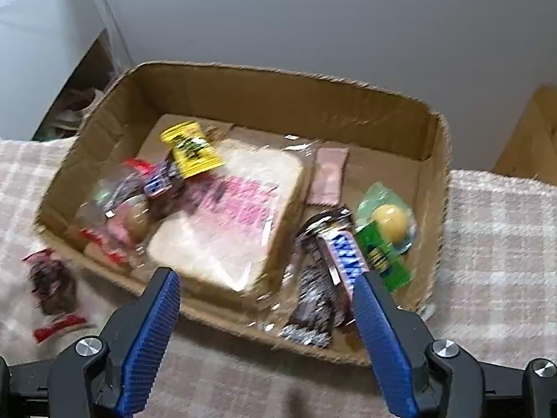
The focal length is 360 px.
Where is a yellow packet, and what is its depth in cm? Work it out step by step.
Location: (194, 156)
Endpoints: (174, 158), (207, 139)
Size in pixels = sqrt((207 - 174)^2 + (158 - 139)^2) = 38 px
True size ≈ 2.7 cm
Depth = focal length * true size / size in pixels = 360 * 2.7 / 38 = 25.6 cm
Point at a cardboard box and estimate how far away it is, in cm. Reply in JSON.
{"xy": [396, 140], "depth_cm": 25.8}
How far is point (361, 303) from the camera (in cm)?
10.8
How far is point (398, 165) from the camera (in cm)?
26.4
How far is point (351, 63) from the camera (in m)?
0.698
